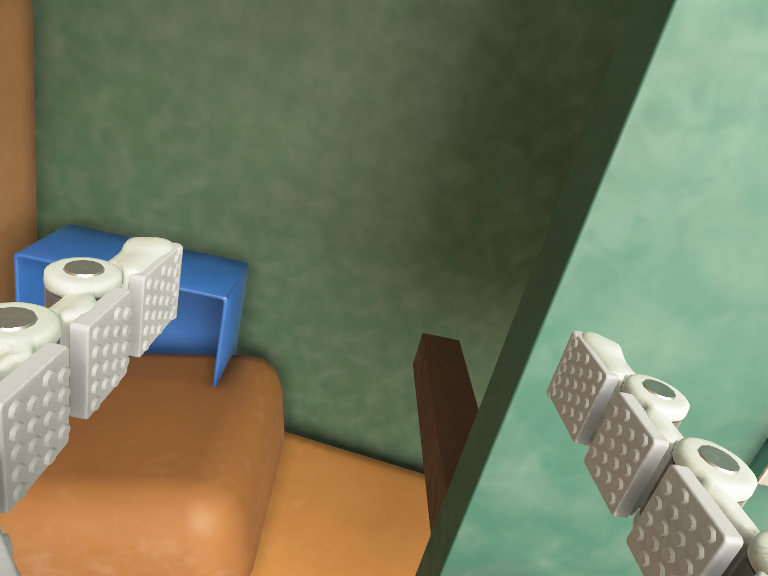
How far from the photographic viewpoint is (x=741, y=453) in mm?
378

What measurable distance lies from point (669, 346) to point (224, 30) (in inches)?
36.52

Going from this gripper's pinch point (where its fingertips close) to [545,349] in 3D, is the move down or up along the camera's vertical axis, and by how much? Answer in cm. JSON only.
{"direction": "down", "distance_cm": 2.8}

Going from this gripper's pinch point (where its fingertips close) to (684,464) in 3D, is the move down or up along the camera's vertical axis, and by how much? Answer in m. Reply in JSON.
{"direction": "down", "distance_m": 0.024}

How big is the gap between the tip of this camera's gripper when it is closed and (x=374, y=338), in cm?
107.9

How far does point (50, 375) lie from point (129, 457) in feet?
2.960

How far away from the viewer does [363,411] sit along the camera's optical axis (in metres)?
1.305

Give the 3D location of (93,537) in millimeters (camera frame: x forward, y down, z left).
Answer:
(793, 371, 432)

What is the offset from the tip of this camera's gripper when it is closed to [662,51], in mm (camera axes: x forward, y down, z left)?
(122, -132, -144)

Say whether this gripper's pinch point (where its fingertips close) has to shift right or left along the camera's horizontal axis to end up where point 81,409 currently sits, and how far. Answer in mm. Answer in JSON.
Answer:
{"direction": "left", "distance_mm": 58}

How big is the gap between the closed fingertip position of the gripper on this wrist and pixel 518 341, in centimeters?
24.0

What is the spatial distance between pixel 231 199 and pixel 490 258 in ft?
1.824

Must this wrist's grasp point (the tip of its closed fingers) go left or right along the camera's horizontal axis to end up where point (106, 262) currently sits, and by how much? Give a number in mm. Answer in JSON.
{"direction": "left", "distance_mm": 61}

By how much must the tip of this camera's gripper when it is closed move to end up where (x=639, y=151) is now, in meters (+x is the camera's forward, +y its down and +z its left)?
(0.143, -0.086, -0.142)

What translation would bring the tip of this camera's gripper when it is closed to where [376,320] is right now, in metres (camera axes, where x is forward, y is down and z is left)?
(1.055, 0.062, 0.015)

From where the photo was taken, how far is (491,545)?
413 millimetres

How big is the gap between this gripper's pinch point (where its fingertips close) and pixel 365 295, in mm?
1030

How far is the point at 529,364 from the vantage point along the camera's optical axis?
0.347 m

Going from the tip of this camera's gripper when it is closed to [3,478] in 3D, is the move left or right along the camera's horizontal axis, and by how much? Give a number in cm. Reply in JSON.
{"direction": "left", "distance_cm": 5.6}

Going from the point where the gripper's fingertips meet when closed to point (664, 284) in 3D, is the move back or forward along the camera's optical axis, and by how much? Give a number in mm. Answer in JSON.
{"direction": "forward", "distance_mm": 175}
